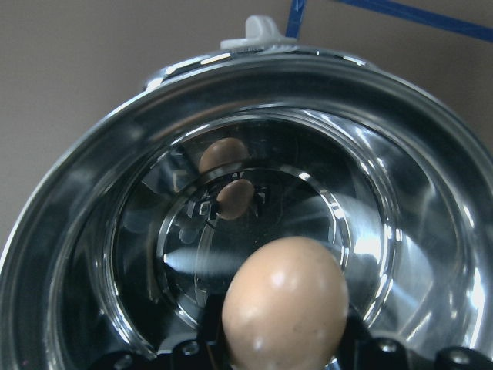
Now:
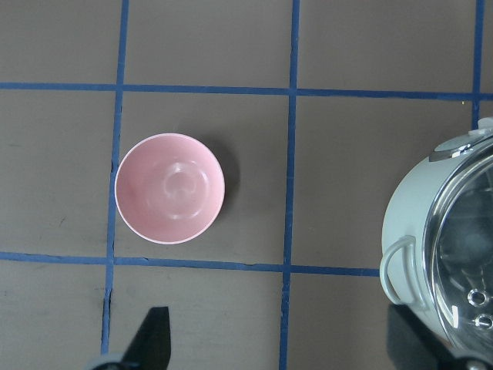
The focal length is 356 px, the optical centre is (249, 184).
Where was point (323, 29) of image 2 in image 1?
out of view
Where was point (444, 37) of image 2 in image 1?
out of view
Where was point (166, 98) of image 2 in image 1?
out of view
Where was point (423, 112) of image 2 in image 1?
out of view
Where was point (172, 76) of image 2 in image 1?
out of view
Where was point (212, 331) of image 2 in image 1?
out of view
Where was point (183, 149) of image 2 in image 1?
out of view
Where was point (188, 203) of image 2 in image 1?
out of view
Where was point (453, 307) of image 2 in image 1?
out of view
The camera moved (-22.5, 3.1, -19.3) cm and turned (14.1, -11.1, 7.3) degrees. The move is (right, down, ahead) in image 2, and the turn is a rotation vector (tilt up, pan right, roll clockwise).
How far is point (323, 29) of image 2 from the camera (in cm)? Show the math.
Same point in image 1: out of view, so can't triangulate
Estimated depth: about 48.6 cm
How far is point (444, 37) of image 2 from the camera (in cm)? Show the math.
Same point in image 1: out of view, so can't triangulate
Estimated depth: about 47.7 cm
